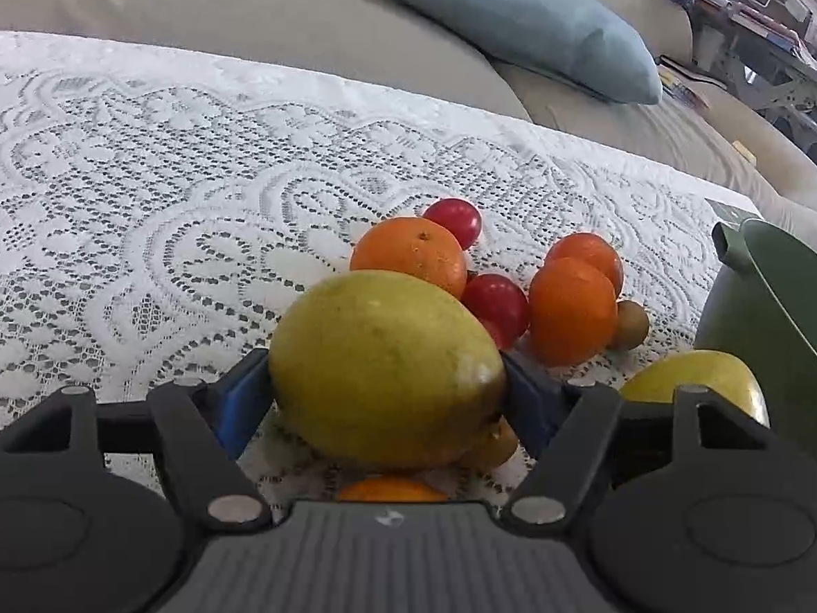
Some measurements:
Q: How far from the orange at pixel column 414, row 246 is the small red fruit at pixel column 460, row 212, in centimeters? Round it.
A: 7 centimeters
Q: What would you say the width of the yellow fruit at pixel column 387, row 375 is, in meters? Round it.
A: 0.06 meters
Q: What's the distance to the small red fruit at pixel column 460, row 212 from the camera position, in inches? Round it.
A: 10 inches
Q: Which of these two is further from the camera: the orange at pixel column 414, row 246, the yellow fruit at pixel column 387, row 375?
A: The orange
